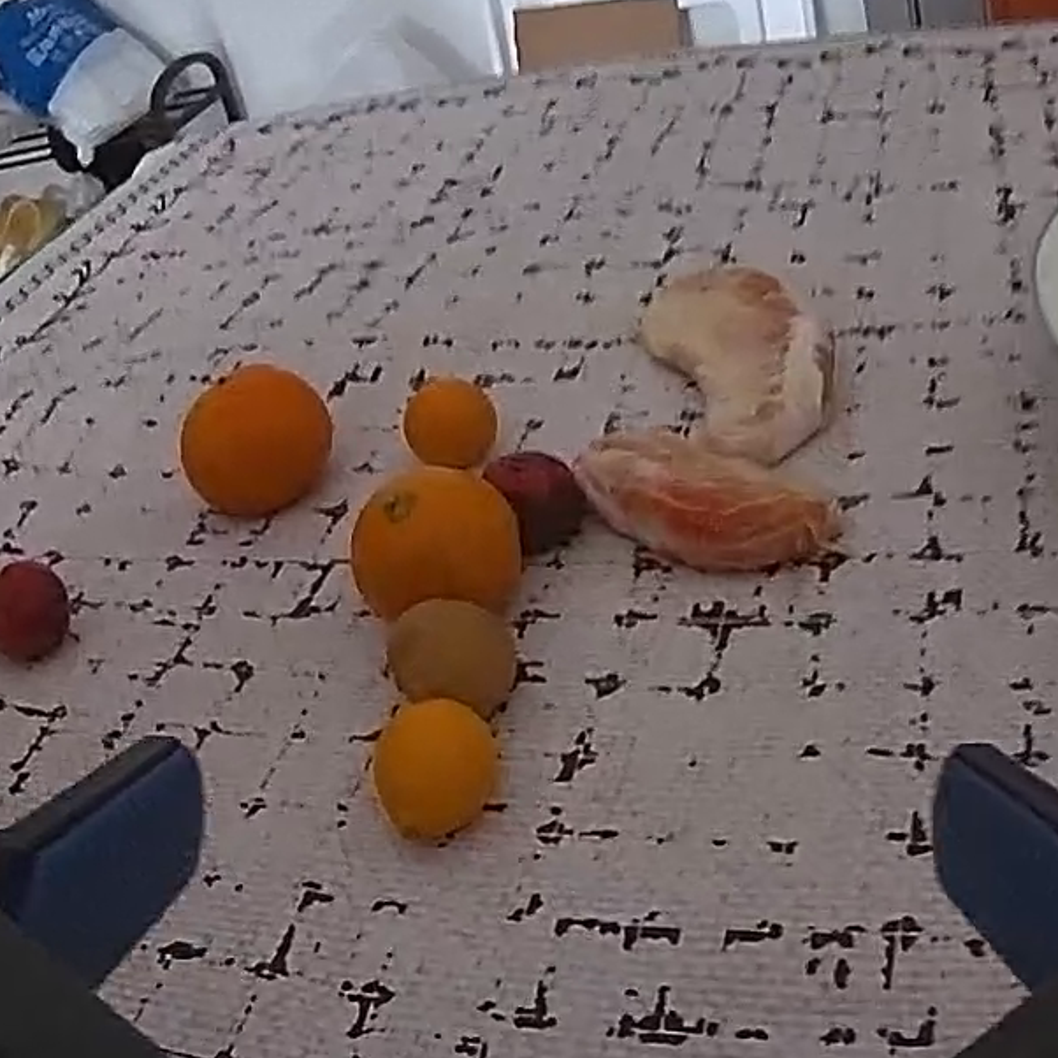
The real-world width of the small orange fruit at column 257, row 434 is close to 4.3 cm.
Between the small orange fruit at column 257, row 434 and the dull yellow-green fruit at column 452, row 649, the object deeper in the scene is the small orange fruit.
